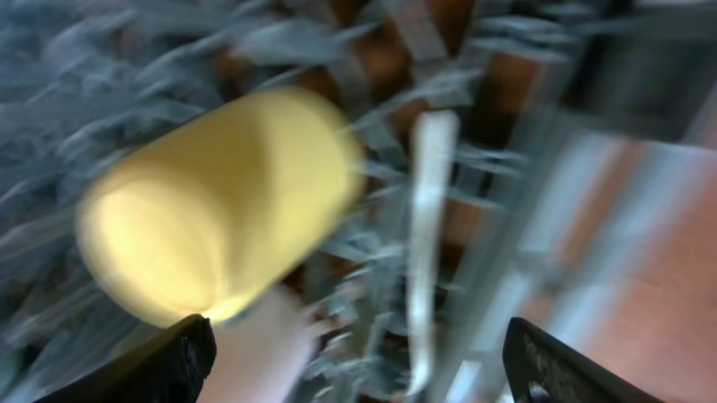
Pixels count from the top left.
end effector to the spoon at pixel (431,224) axial: 10 centimeters.
L/R offset from the fingertips to the spoon at pixel (431,224): Right by 4 centimeters.
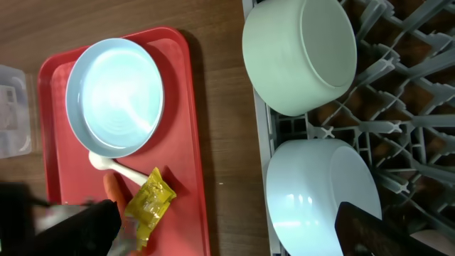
end effector to the light blue plate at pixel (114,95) axial: 29 centimeters.
L/R offset from the fingertips to the white spoon: Left by 17 centimeters.
